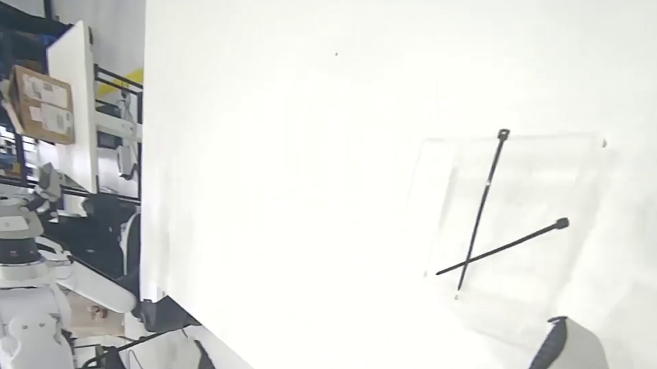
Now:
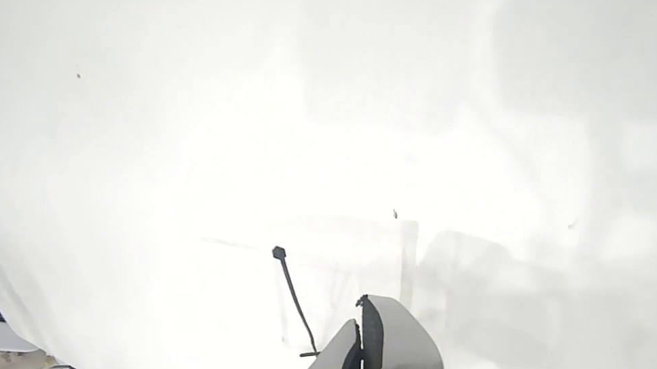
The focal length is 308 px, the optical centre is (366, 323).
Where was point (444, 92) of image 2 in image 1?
out of view
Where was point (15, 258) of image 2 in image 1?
[187, 201]
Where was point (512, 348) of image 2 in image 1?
out of view
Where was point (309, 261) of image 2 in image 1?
[489, 192]
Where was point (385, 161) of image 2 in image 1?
[608, 97]
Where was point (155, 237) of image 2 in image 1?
[335, 177]
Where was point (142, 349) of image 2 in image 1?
[260, 285]
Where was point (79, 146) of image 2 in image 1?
[306, 104]
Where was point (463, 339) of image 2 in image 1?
[644, 263]
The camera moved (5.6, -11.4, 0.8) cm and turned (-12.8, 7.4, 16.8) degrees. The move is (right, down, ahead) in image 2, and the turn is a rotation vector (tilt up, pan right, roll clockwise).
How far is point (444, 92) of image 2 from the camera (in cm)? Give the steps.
In image 1: out of view, so can't triangulate
Depth by eye ≈ 11.6 cm
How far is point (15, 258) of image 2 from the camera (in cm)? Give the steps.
In image 1: (187, 201)
Lens distortion: too large to triangulate
Depth by eye ≈ 40.6 cm
